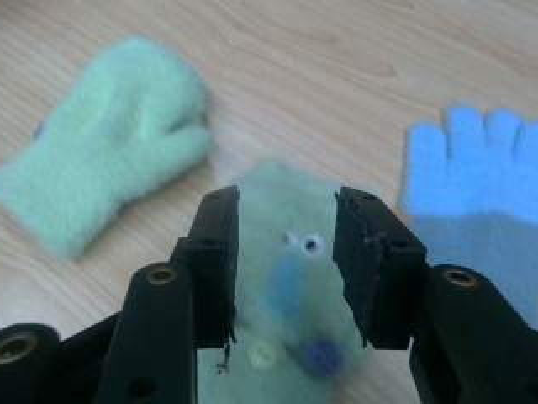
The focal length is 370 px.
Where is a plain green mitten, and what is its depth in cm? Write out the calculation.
Pixel: (121, 137)
Edges: (29, 231), (189, 65)
Size in pixels = √((189 - 29)² + (231 - 65)²) = 231 px
True size ≈ 10.7 cm
Distance from the camera = focal length · true size / size in pixels = 370 · 10.7 / 231 = 17.1 cm
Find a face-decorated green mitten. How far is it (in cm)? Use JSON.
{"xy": [298, 349], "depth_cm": 13.5}
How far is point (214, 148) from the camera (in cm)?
19.3
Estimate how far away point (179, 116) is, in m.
0.174
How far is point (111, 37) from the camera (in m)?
0.225
